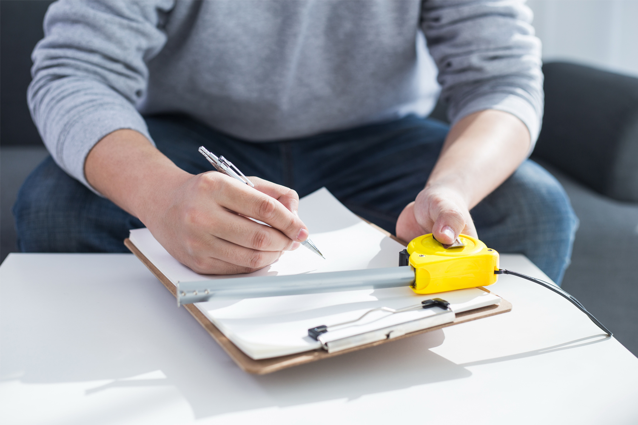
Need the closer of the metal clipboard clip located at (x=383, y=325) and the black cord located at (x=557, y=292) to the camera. the metal clipboard clip
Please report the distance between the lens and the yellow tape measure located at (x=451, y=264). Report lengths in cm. ~57.7 centimetres
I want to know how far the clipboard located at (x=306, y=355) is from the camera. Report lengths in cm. ~50.8 centimetres
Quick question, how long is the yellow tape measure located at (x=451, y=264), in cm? ~8.0 centimetres
